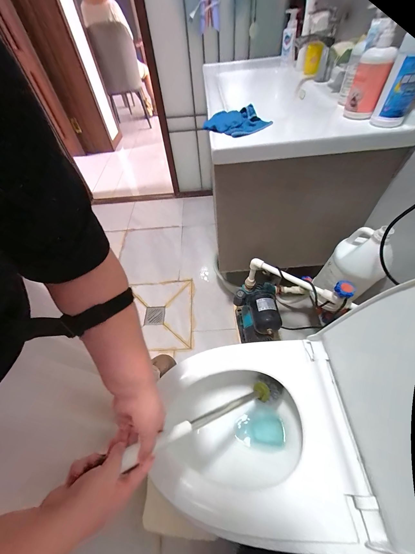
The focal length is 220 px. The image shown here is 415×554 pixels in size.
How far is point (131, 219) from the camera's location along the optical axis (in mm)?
1597

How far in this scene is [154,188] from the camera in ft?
8.284

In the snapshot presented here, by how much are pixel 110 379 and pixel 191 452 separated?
0.393 m

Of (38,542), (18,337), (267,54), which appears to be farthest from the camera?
(267,54)

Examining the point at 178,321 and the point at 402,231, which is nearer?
the point at 402,231

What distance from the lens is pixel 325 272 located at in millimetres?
709

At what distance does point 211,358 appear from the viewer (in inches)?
23.14

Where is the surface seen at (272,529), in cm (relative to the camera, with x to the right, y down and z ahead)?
(11.9, 46.2, 40.5)

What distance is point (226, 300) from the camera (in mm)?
1236

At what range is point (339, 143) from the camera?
1.725 feet

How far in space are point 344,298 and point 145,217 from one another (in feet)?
4.583

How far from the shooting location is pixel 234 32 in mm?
1040

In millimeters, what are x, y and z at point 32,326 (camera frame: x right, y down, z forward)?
(-281, 80, 355)

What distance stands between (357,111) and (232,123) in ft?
1.097

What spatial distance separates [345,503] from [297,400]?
17.5 centimetres

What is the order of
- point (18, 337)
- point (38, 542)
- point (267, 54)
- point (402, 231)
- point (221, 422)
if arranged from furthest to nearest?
point (267, 54) > point (221, 422) > point (402, 231) > point (18, 337) > point (38, 542)

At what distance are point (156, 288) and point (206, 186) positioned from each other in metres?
0.894

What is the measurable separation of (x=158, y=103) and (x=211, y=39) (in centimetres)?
38.9

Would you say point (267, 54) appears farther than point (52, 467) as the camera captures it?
Yes

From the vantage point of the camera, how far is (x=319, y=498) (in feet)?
1.370

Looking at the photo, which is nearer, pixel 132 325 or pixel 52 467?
pixel 132 325

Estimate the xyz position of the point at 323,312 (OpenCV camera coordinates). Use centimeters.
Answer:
(49.9, 15.3, 94.6)

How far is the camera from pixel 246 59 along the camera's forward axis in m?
1.080
